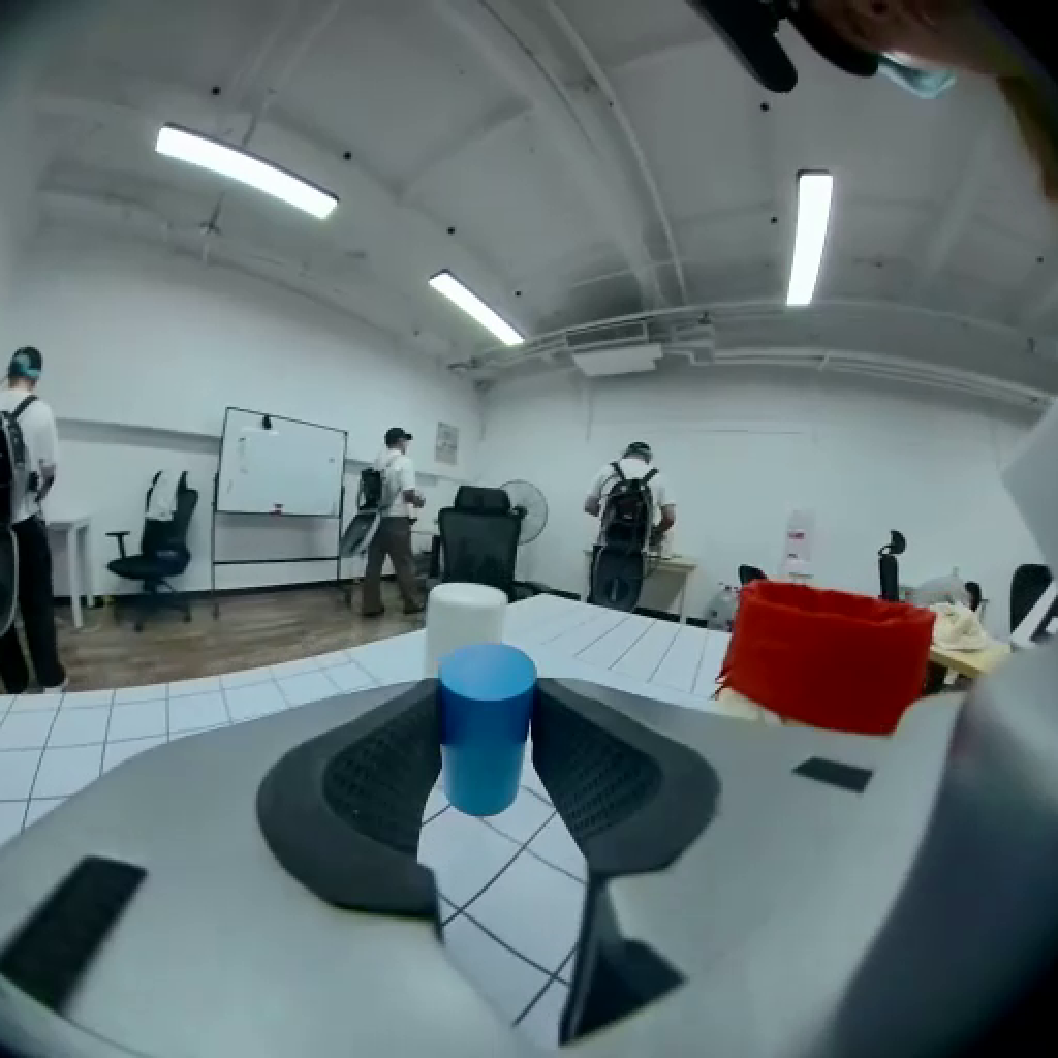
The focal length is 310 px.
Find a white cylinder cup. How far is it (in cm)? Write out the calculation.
Location: (468, 610)
Edges: (426, 629), (503, 629)
Span in pixels = 503 − 426 = 77 px
Actual span ≈ 5.7 cm
Distance from the camera = focal length × actual span ÷ span in pixels = 310 × 5.7 ÷ 77 = 22.9 cm
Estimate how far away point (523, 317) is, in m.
3.32
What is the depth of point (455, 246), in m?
2.27
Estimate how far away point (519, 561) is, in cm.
435.0
